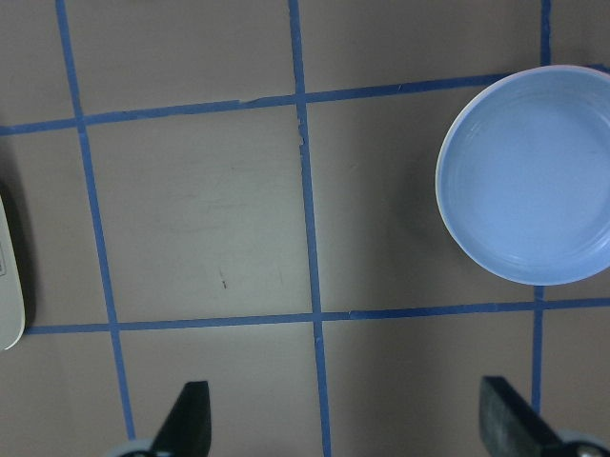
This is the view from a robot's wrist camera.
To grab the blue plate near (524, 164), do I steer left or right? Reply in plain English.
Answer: Right, no doubt.
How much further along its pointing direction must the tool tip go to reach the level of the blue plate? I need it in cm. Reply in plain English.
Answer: Estimated 30 cm.
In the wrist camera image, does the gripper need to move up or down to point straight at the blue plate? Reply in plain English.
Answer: Shift up.
